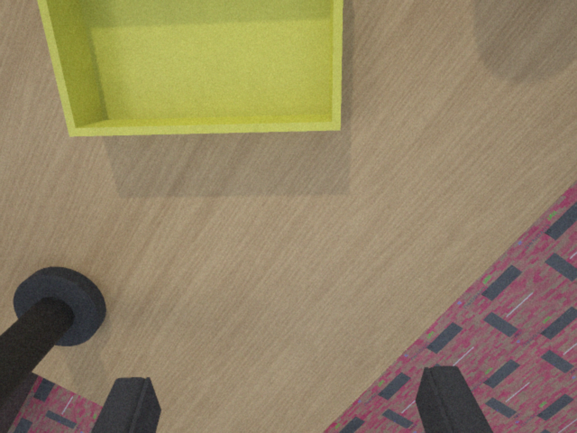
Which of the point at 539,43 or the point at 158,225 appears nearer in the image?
the point at 539,43

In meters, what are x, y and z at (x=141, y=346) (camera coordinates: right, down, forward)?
(-0.167, 0.148, 0.443)

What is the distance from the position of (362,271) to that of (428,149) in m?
0.134

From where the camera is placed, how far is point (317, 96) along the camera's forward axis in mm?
331

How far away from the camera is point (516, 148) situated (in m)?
0.342

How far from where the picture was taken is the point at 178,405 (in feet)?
1.555

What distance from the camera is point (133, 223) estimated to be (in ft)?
1.266

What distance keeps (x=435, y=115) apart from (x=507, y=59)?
0.068m

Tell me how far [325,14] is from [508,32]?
147 mm

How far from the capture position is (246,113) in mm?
339

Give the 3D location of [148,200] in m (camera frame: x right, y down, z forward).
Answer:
(-0.136, -0.015, 0.376)

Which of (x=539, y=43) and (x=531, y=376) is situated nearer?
(x=539, y=43)

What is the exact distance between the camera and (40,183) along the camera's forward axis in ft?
1.229

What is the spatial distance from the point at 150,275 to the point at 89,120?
0.166m

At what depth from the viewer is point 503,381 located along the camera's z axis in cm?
130.5

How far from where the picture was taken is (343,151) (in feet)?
1.148

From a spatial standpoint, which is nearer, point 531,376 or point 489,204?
point 489,204
